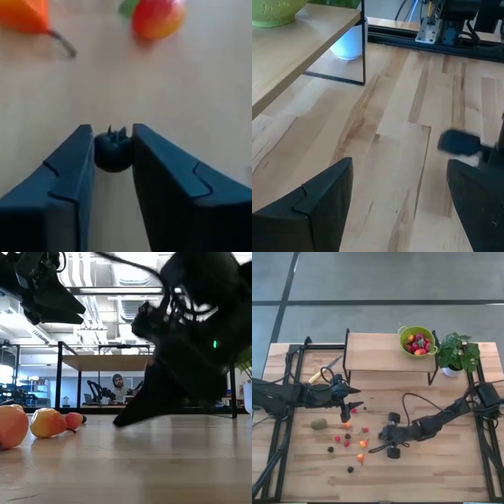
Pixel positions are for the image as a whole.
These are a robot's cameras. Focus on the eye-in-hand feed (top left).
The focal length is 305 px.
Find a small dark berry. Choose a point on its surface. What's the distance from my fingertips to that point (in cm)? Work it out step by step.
Where the fingertips would meet: at (118, 141), depth ≈ 10.9 cm
Small dark berry: at (113, 151), depth ≈ 10.4 cm
Ahead = object depth - fingertip depth = 10.4 - 10.9 = -0.5 cm
Right of the fingertips ≈ -0.2 cm
Down from the fingertips ≈ 0.3 cm
Straight-line distance = sqrt(ahead^2 + right^2 + down^2) = sqrt((-0.5)^2 + (-0.2)^2 + 0.3^2) = 0.6 cm
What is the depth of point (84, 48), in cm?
14.1
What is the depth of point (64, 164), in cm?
7.4
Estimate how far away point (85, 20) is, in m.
0.150
